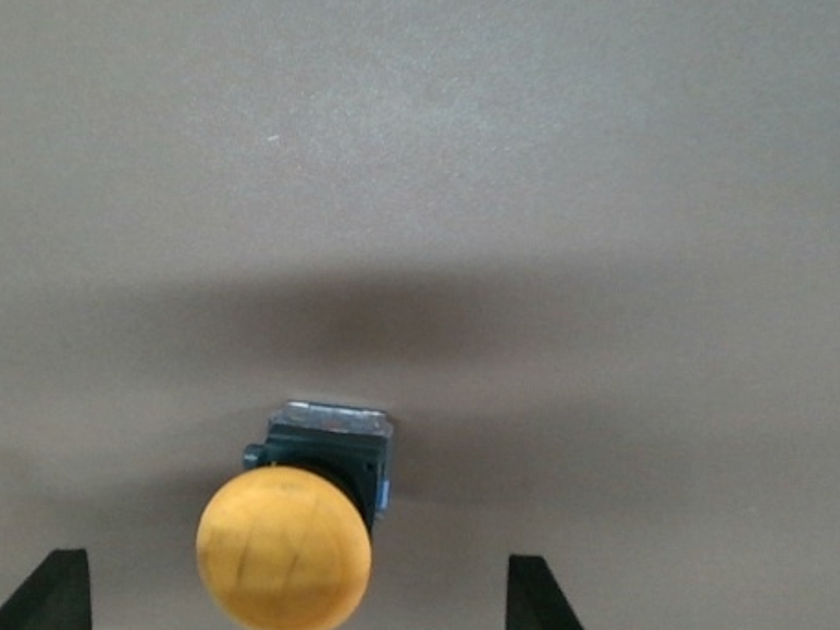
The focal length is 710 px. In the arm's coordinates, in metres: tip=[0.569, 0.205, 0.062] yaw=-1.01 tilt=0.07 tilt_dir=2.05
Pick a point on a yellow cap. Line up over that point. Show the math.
Yellow cap: pixel (283, 550)
Where the gripper would land: (305, 573)
Gap right in the image ≈ -0.003 m
Gap up in the image ≈ 0.011 m
Image right, in the arm's axes = (cos(yaw), sin(yaw)) = (cos(-1.01), sin(-1.01)) = (0.532, -0.847)
Image up, in the arm's axes = (-sin(yaw), cos(yaw)) = (0.847, 0.532)
Move = gap right * image right + gap up * image up = -0.003 * (0.532, -0.847) + 0.011 * (0.847, 0.532) = (0.008, 0.008) m
Target = tip + move = (0.569, 0.205) + (0.008, 0.008) = (0.577, 0.213) m
Distance to move = sqrt(0.008^2 + 0.008^2) = 0.011 m
Lined up already (within 0.02 m)? 0.011 < 0.02, so yes
